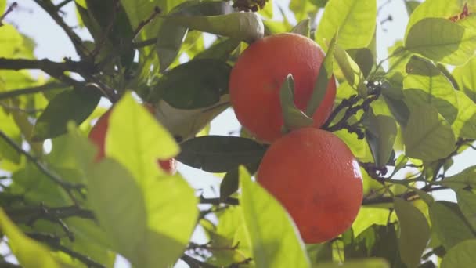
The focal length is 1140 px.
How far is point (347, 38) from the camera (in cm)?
87.7
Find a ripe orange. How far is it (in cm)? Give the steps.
Pixel: (314, 182)
Endpoints: (286, 135), (343, 231)
Span in pixels = √((343 - 286)² + (231 - 135)²) = 112 px
True span ≈ 7.2 cm
Depth = focal length · true span / span in pixels = 1140 · 7.2 / 112 = 73.3 cm
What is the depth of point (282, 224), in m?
0.560
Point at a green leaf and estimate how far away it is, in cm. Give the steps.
Pixel: (225, 25)
Endpoints: (167, 19), (264, 28)
Span in pixels = √((264 - 167)² + (28 - 19)²) = 97 px
True span ≈ 6.7 cm
Depth = focal length · true span / span in pixels = 1140 · 6.7 / 97 = 78.7 cm
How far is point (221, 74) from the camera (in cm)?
86.4
